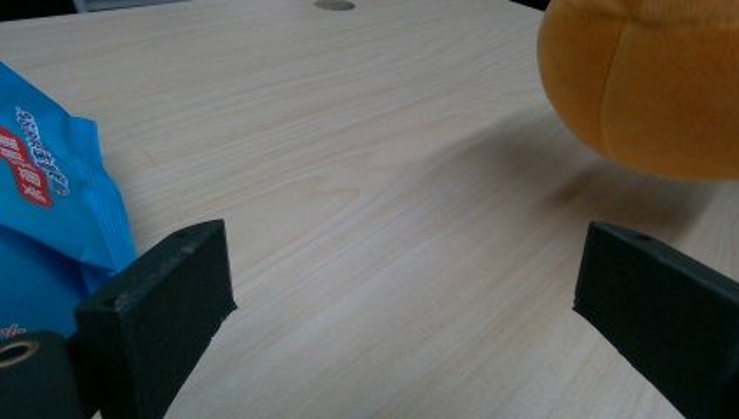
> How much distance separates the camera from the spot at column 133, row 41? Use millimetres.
333
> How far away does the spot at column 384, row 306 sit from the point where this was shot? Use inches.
6.2
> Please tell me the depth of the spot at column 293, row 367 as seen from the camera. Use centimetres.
13.6
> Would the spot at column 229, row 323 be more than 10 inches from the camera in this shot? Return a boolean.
false
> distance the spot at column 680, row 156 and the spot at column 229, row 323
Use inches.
7.8
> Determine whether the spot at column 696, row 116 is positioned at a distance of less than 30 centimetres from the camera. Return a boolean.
true
